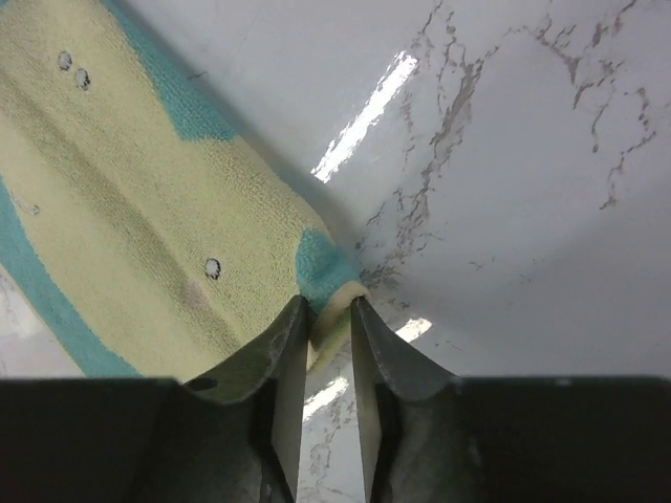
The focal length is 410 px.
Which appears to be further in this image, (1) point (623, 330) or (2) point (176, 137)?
(2) point (176, 137)

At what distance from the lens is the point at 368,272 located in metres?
0.158

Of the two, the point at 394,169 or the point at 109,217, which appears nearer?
the point at 394,169

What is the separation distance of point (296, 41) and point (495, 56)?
0.227 feet

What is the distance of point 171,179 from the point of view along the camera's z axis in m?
0.179

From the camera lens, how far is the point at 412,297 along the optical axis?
15.2cm

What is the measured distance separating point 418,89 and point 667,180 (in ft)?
0.241

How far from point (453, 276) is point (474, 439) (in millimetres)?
105

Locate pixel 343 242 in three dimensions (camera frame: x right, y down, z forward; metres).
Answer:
(0.004, -0.004, 0.159)

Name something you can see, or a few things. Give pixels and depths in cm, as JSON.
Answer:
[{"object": "towel", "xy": [147, 210], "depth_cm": 19.2}]

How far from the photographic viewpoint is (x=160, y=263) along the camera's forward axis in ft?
0.644

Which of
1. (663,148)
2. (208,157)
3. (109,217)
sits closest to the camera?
(663,148)

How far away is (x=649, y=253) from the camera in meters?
0.113

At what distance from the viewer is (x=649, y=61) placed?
0.103m

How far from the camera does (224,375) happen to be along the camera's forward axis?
3.20 inches

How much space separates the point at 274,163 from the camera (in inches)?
6.48

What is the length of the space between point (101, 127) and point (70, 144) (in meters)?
0.026

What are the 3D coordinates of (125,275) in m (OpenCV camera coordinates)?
(-0.109, 0.012, 0.212)
